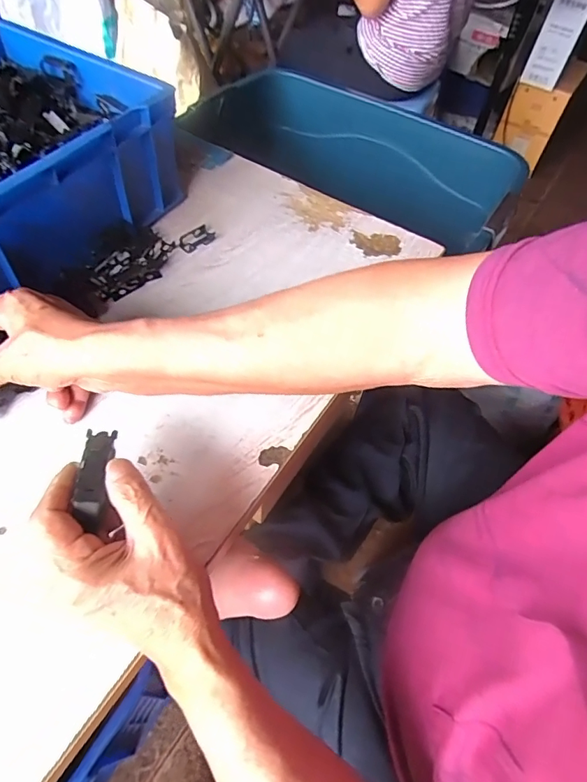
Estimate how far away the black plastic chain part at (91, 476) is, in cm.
31.0
